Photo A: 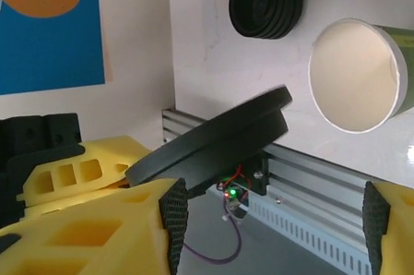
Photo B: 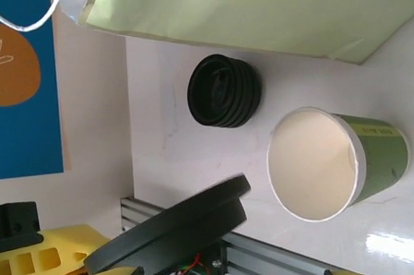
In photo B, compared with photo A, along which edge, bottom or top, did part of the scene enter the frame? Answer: top
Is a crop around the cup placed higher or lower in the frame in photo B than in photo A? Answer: lower
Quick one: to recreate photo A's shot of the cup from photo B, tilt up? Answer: no
